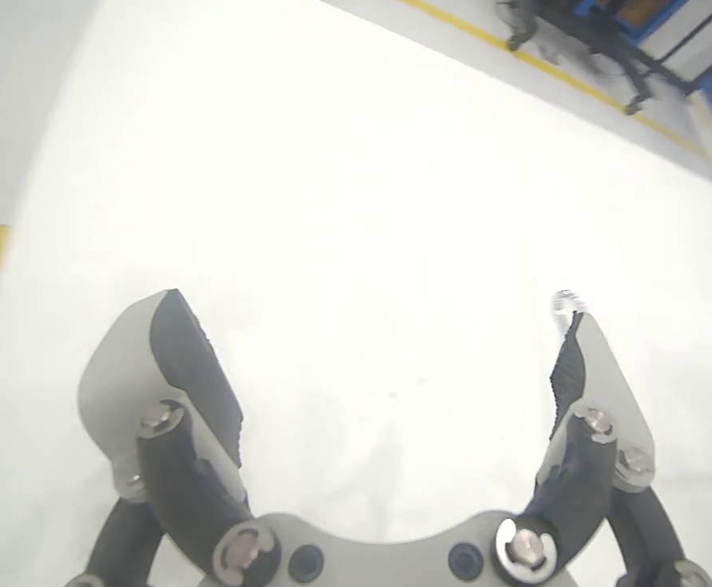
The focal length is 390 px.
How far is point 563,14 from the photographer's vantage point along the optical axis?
1.951 m

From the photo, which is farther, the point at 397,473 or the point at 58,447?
the point at 397,473

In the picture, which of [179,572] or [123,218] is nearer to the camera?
[179,572]

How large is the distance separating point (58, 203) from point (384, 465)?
0.233 meters

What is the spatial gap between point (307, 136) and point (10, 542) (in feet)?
0.923

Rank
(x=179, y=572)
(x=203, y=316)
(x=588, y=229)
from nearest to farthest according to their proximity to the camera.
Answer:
(x=179, y=572)
(x=203, y=316)
(x=588, y=229)

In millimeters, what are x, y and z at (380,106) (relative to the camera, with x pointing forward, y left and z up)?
(335, -22, 164)

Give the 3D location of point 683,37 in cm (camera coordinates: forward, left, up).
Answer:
(235.7, -230.5, 183.3)

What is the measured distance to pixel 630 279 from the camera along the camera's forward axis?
1.261ft

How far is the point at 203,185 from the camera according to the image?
251 millimetres

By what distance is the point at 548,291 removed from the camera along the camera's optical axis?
1.078 ft

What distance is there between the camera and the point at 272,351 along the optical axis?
0.748 feet

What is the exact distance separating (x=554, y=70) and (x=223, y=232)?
8.098ft

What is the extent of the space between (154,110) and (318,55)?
0.485 feet

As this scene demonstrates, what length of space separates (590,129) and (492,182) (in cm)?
23.8

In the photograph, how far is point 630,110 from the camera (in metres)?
2.129

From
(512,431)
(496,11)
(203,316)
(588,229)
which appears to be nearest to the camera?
(203,316)

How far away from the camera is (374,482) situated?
21.9 cm

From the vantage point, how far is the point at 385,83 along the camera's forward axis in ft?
1.143

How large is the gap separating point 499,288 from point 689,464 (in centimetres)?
26.0

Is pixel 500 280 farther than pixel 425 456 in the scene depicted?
Yes

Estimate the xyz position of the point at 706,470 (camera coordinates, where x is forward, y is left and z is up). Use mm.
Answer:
(323, -344, -175)

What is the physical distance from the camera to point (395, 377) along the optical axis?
24.8 cm
